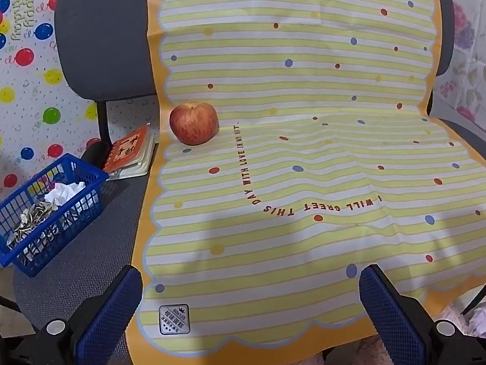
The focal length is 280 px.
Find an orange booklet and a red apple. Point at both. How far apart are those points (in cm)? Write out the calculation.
Orange booklet: pixel (124, 152), depth ~ 41.4 cm
Red apple: pixel (192, 121), depth ~ 41.8 cm
Gap in the image plane ~ 12.1 cm
Depth gap = 41.8 - 41.4 = 0.4 cm
Distance = sqrt(gap in the image plane**2 + depth gap**2) = sqrt(12.1**2 + 0.4**2) = 12.1 cm
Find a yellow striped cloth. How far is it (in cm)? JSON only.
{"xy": [325, 174], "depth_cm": 36.2}
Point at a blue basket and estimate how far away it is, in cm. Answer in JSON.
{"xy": [37, 250], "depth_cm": 24.4}
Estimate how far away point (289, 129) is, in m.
0.471
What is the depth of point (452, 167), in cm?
37.4
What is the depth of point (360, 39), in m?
0.433
